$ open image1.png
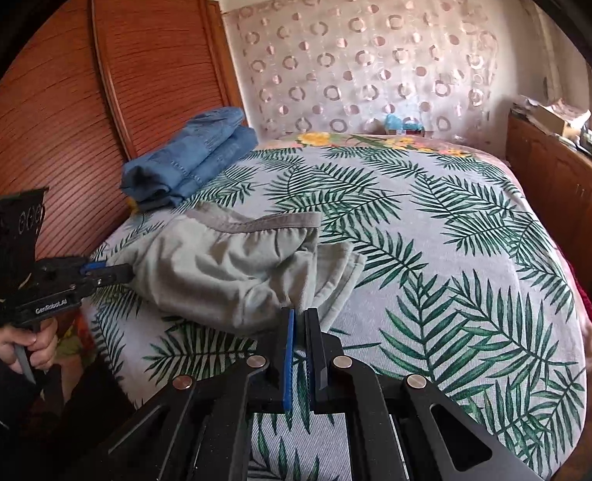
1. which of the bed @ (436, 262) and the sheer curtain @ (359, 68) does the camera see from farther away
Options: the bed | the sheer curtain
the sheer curtain
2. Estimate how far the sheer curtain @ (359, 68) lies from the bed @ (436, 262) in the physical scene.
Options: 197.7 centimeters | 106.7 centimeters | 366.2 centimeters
197.7 centimeters
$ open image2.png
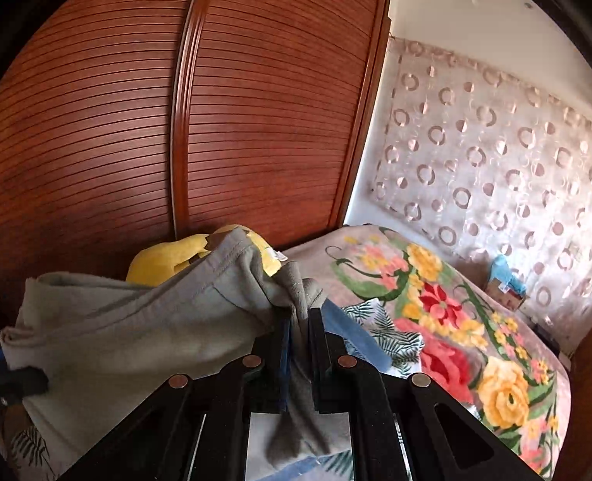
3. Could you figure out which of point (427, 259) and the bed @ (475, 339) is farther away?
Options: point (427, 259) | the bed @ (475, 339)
point (427, 259)
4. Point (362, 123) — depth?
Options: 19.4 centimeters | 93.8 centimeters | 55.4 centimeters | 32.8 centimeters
93.8 centimeters
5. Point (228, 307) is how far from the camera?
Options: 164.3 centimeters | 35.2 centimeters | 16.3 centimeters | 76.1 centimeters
16.3 centimeters
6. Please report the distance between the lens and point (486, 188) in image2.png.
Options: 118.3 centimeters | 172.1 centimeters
118.3 centimeters
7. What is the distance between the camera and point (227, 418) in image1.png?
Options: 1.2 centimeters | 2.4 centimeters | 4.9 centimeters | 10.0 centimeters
4.9 centimeters
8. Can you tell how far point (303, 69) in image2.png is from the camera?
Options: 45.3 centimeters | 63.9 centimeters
63.9 centimeters
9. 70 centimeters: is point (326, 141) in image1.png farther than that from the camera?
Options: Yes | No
Yes
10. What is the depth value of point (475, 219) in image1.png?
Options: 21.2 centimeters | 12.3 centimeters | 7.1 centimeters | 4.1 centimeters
21.2 centimeters
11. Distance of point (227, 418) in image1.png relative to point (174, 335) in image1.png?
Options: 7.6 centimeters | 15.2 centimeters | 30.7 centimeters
15.2 centimeters
